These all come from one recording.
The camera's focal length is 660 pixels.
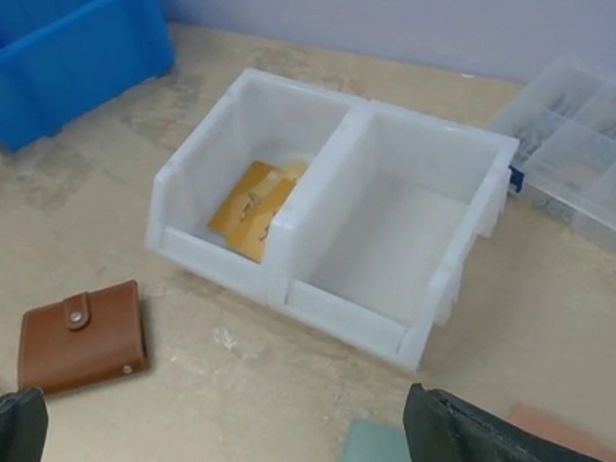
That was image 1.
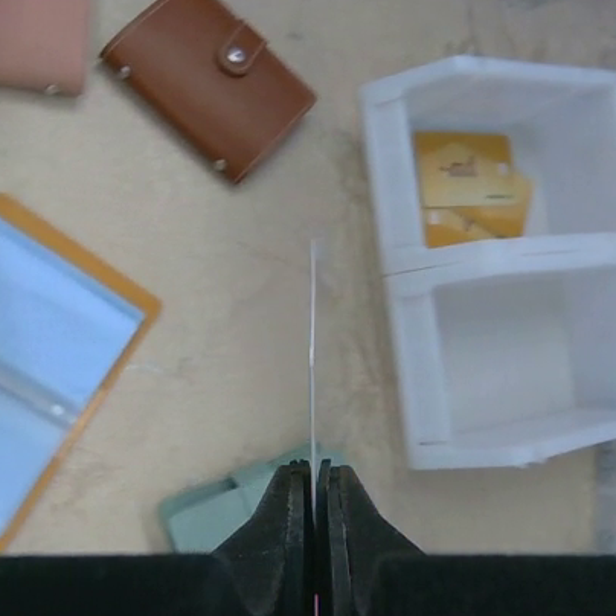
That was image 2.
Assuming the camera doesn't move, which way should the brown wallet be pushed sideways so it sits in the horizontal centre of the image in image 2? Right
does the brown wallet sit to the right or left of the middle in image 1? Left
